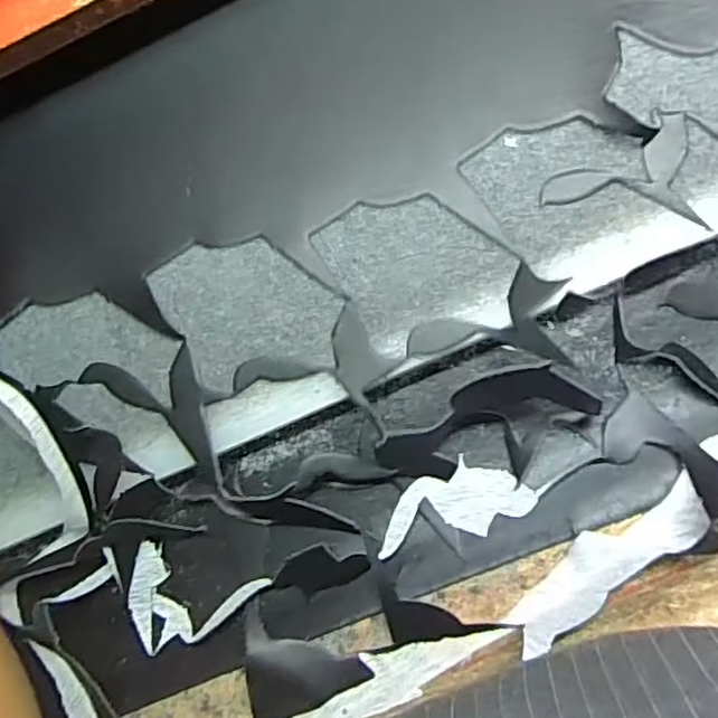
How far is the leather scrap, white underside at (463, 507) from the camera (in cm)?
45.8
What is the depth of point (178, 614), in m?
0.459
